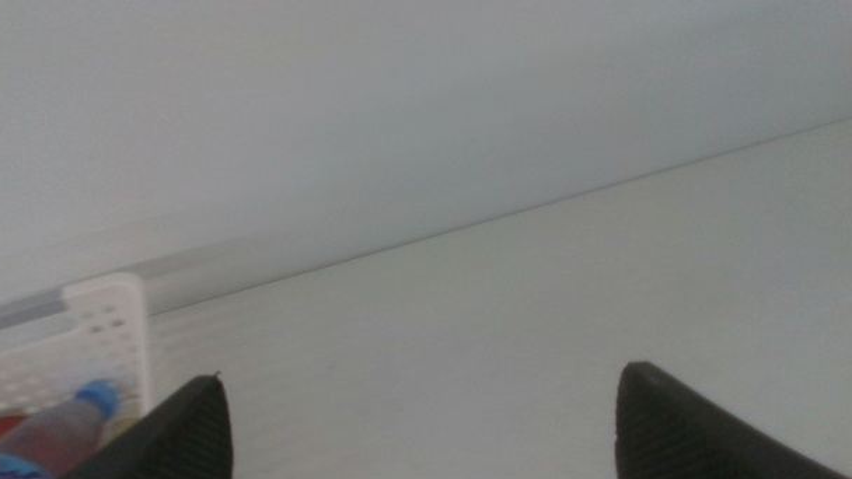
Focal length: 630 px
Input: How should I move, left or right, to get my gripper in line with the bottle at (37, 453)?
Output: left
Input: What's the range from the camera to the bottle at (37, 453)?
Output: 16.2 inches
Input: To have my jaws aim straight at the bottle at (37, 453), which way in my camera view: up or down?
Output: down
